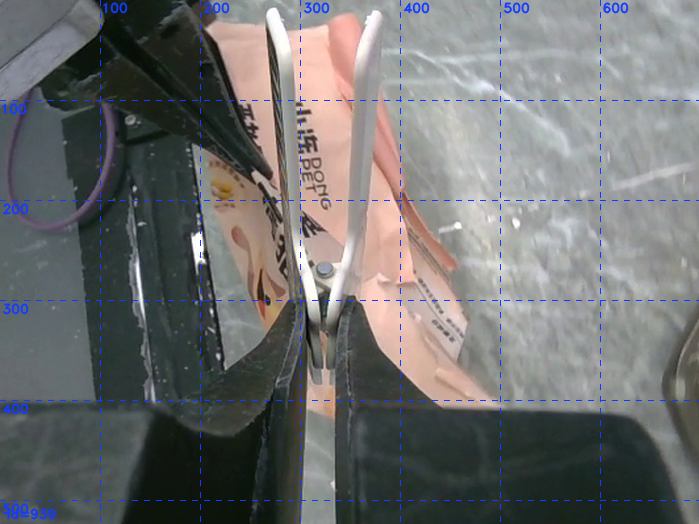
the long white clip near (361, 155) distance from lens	12.7 centimetres
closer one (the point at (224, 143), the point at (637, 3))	The point at (224, 143)
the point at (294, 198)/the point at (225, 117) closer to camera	The point at (294, 198)
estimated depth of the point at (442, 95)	43.8 centimetres
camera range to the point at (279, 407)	7.8 centimetres
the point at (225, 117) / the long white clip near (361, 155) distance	13.6 centimetres
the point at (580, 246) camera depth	39.4 centimetres
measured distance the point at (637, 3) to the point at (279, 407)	48.7 centimetres
